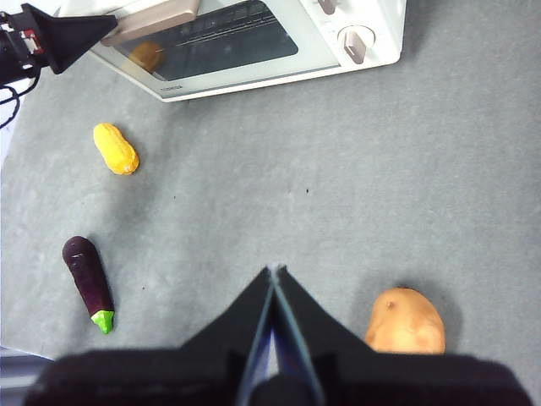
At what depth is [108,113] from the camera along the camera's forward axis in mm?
708

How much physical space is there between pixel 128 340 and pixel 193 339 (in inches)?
20.03

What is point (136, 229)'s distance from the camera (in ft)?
1.908

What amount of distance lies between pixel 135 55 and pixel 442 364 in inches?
20.71

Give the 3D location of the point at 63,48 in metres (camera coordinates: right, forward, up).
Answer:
(-0.219, 0.392, 0.157)

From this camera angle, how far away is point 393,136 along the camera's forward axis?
420 millimetres

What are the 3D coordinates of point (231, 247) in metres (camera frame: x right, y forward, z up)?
(-0.059, 0.487, -0.058)

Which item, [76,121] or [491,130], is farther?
[76,121]

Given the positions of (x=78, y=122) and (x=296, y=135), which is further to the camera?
(x=78, y=122)

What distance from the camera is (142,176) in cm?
61.0

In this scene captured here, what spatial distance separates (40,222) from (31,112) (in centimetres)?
30.3

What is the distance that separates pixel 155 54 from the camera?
19.15 inches

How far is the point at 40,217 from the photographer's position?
722mm

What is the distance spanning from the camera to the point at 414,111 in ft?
1.366

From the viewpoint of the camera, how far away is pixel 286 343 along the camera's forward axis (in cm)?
10.0

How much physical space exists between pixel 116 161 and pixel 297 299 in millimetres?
561

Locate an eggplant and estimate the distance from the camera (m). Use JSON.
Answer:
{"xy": [89, 283], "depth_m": 0.554}

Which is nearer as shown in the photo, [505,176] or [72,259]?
[505,176]
